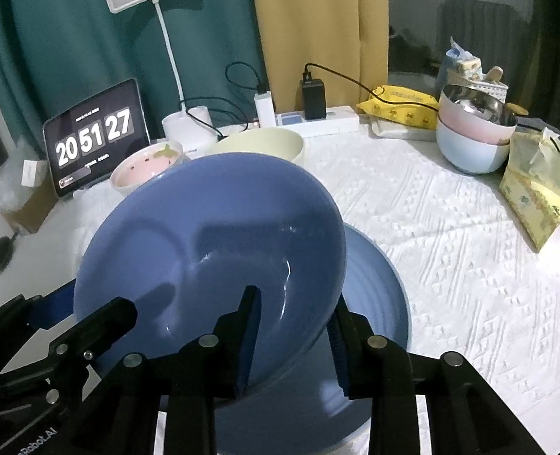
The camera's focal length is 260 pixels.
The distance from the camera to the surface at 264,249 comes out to 182 mm.
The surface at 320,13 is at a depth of 305 mm.
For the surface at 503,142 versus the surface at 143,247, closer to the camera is the surface at 143,247.
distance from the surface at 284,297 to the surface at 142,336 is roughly 99 mm
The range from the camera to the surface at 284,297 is 159 mm.
